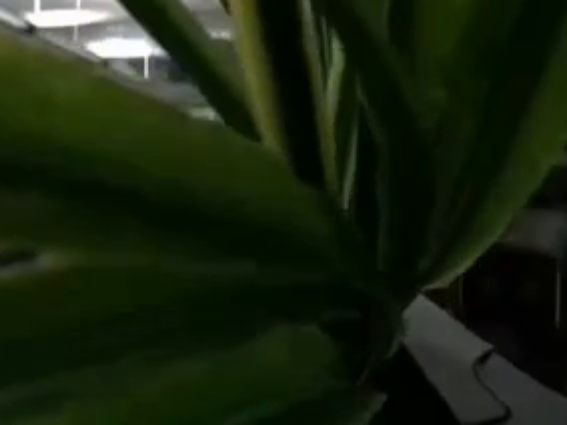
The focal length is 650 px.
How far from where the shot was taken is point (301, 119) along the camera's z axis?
81 millimetres

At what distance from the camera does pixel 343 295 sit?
0.274ft

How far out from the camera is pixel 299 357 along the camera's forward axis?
0.247 feet

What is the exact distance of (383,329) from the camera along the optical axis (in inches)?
3.31

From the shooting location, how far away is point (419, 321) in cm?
8.5

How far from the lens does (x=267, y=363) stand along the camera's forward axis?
7.3cm

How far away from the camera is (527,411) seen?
0.062m
